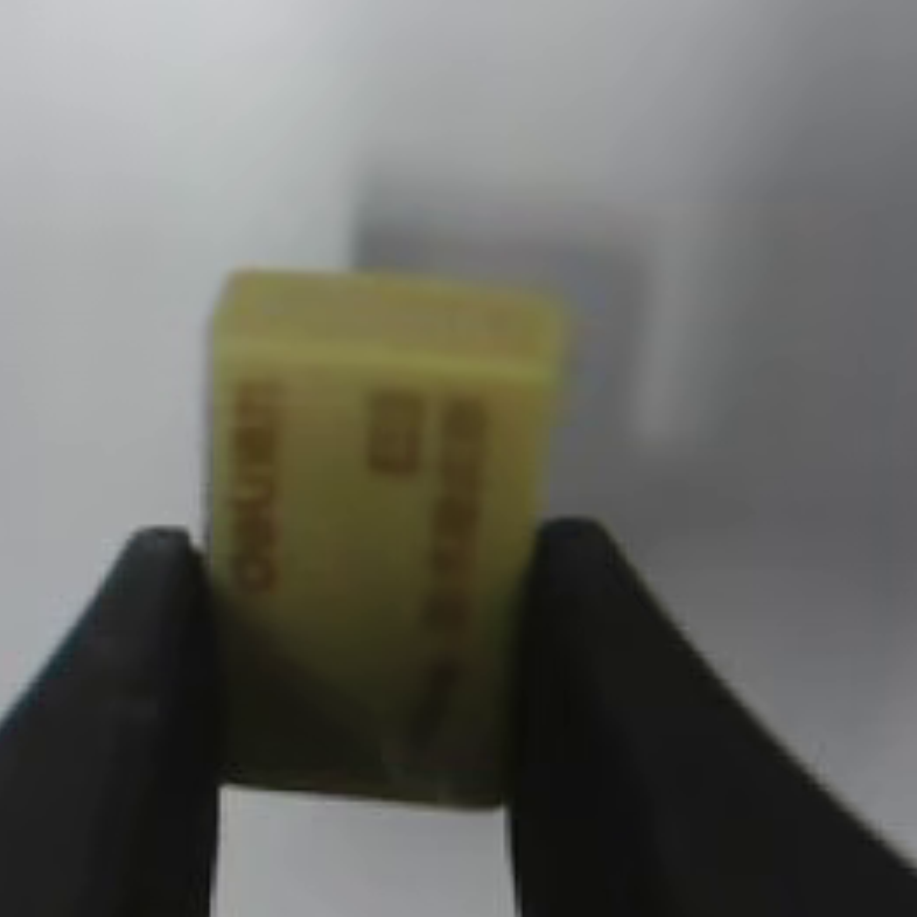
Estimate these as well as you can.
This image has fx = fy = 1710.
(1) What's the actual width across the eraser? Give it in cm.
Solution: 2.0cm
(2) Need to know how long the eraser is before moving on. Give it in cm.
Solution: 3.3cm
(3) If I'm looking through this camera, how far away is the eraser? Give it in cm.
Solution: 10.1cm
